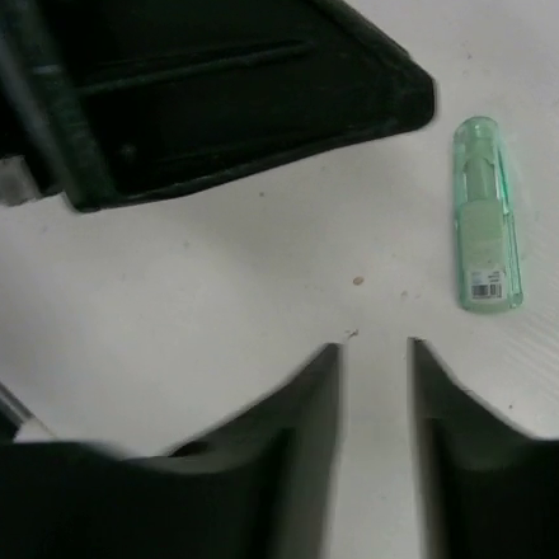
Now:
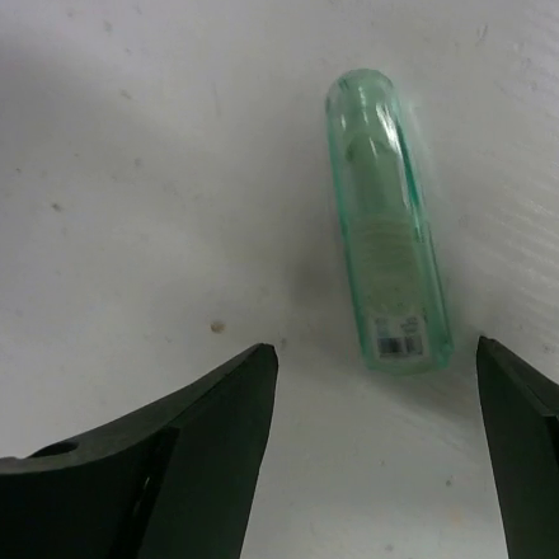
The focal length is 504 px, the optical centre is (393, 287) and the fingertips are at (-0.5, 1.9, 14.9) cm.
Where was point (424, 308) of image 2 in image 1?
[505, 266]
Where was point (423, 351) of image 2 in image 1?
[502, 295]
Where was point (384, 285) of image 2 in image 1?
[479, 249]
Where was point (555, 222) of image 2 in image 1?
out of view
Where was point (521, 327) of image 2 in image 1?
out of view
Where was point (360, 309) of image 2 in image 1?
[463, 266]
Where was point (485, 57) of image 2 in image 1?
out of view
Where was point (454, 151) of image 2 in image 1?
[535, 170]
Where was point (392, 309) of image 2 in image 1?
[483, 265]
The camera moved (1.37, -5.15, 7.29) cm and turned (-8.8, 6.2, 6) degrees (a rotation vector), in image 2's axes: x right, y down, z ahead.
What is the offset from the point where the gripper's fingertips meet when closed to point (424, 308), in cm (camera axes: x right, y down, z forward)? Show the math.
In image 1: (505, 266)
Lens distortion: small
Corrected for the turn = (505, 266) rotated by (8.8, -6.2, -6) degrees = (444, 180)
Parallax in y = 180 - 308 = -128 px
Pixels from centre = 180 - 287 = -107 px
Depth = (focal length * move down - pixels from centre * move ahead) / parallax = (504 * (-5.15) - (-107) * 7.29) / (-128) = (-2595.6 - (-780.03)) / (-128) = -1815.57 / (-128) = 14.2 cm
Right of the camera = (x - centre x) * depth / focal length = (424 - 393) * 14.2 / 504 = 0.9 cm
Down from the camera = (y - centre y) * depth / focal length = (308 - 287) * 14.2 / 504 = 0.6 cm
From the fingertips = (right, down, depth) - fingertips = (0.9, 0.6, 14.2) - (-0.5, 1.9, 14.9) = (1.4, -1.3, -0.7) cm
Between the fingers? maybe
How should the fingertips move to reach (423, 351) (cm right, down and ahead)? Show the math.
In image 1: (502, 295)
Lens distortion: small
Corrected for the turn = (502, 295) rotated by (8.8, -6.2, -6) degrees = (443, 209)
Parallax in y = 209 - 351 = -142 px
Pixels from centre = 209 - 287 = -78 px
Depth = (focal length * move down - pixels from centre * move ahead) / parallax = (504 * (-5.15) - (-78) * 7.29) / (-142) = (-2595.6 - (-568.62)) / (-142) = -2026.98 / (-142) = 14.3 cm
Right of the camera = (x - centre x) * depth / focal length = (423 - 393) * 14.3 / 504 = 0.9 cm
Down from the camera = (y - centre y) * depth / focal length = (351 - 287) * 14.3 / 504 = 1.8 cm
From the fingertips = (right, down, depth) - fingertips = (0.9, 1.8, 14.3) - (-0.5, 1.9, 14.9) = (1.4, -0.1, -0.6) cm
Between the fingers? yes
